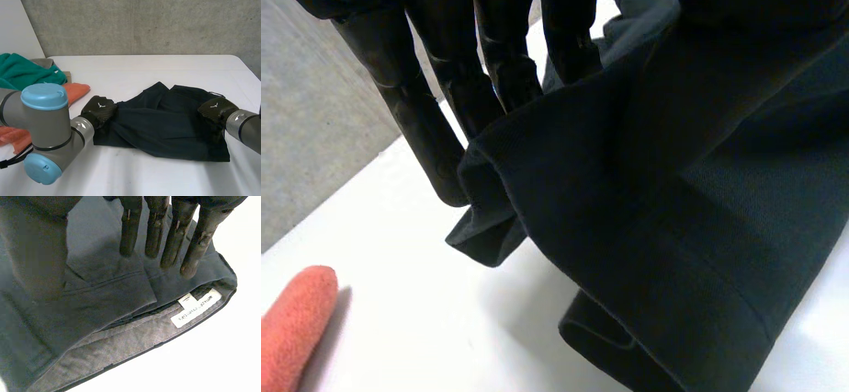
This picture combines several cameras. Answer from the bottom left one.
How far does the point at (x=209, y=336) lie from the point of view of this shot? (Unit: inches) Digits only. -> 10.9
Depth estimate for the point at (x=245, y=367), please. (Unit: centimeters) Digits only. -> 28.4
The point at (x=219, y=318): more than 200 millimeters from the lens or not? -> yes
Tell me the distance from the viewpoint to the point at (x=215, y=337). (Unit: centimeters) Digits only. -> 28.4
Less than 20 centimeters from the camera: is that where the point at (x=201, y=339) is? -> no
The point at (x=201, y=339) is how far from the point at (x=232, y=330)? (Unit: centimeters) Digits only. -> 9.1
